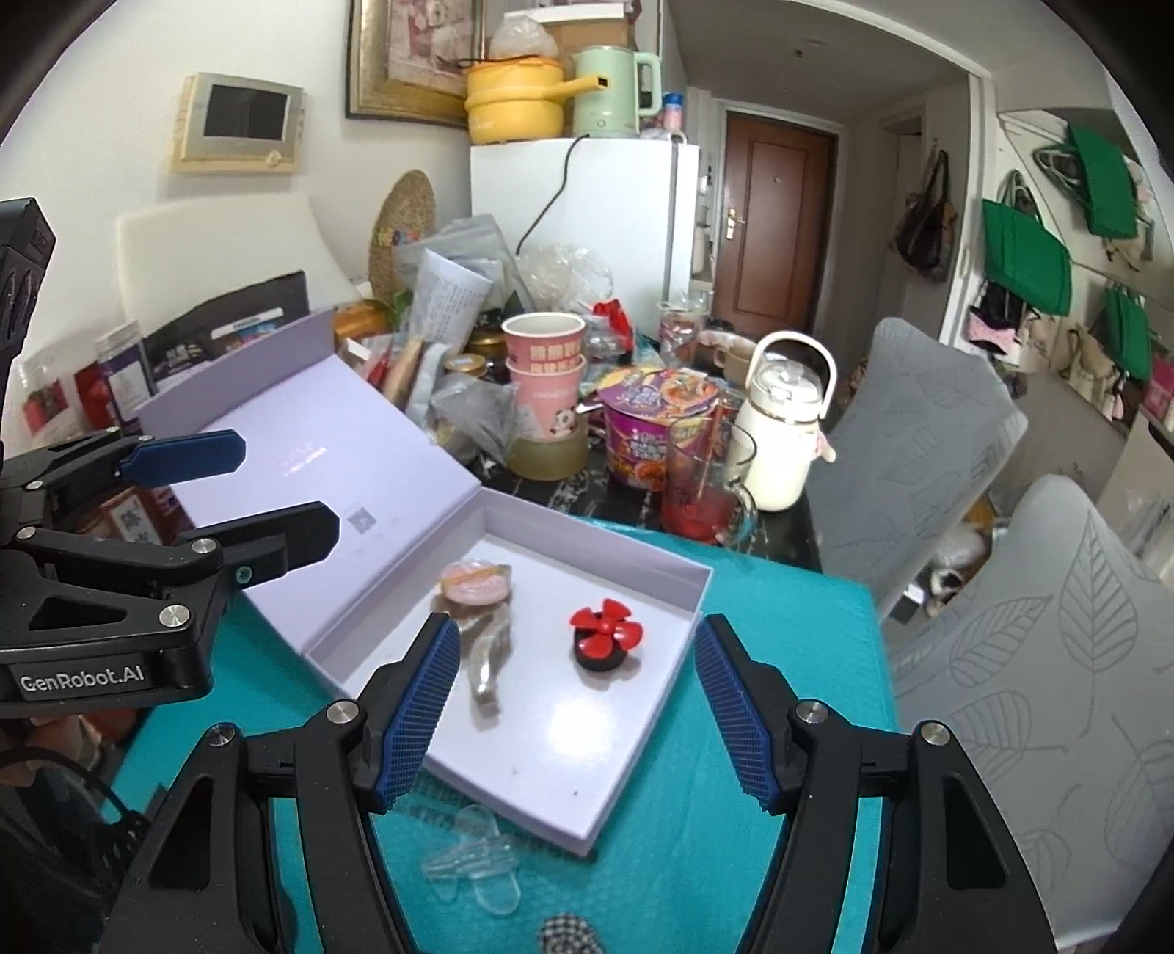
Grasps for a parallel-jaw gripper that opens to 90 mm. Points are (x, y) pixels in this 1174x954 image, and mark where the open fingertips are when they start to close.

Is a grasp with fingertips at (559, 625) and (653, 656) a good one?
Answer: Yes

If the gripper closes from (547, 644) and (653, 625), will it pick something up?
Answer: Yes

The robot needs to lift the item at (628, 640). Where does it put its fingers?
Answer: [[561, 657], [644, 630]]

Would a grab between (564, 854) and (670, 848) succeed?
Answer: No

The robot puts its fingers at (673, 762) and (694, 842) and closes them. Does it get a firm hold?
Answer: No

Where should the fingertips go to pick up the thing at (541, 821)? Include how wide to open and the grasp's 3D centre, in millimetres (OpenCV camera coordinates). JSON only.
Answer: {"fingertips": [[550, 801], [567, 868]], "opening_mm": 44, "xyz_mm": [-11, 190, 206]}

